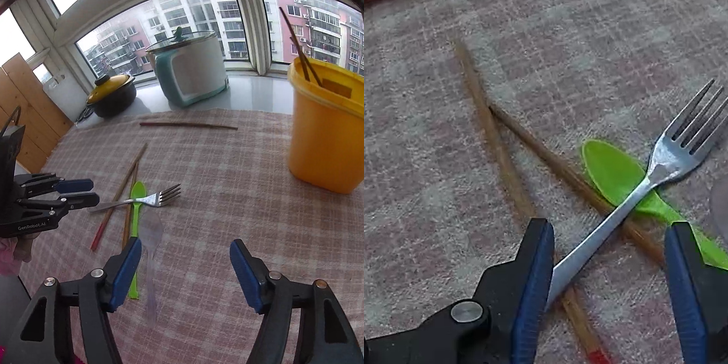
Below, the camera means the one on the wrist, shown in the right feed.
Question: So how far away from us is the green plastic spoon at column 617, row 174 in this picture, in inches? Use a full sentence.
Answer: Along the camera's viewing axis, the green plastic spoon at column 617, row 174 is 7.4 inches out.

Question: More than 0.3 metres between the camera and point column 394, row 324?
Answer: No.

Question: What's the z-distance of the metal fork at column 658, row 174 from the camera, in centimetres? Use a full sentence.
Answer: The z-distance from the camera to the metal fork at column 658, row 174 is 19.2 centimetres.

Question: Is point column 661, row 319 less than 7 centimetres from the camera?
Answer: No.

